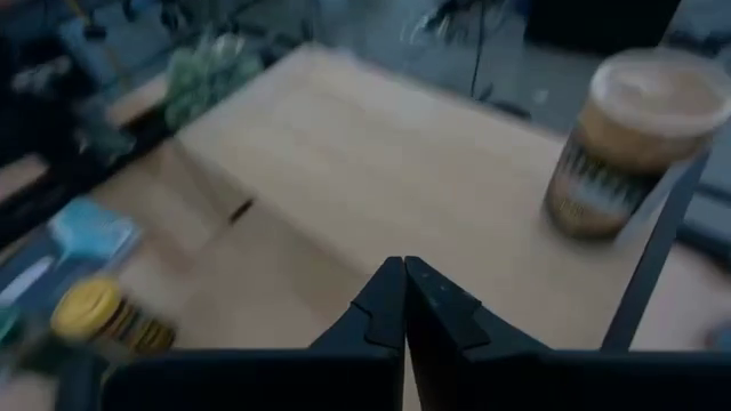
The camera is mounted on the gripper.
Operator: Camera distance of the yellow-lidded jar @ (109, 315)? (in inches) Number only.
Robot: 12.4
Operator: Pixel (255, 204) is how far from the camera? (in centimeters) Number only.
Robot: 50.4
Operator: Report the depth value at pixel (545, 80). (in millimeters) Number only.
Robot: 1798
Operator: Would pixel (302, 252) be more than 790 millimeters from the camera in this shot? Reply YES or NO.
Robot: NO
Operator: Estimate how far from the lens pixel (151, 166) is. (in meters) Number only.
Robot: 0.575
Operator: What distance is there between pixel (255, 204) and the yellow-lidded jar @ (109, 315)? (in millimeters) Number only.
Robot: 222
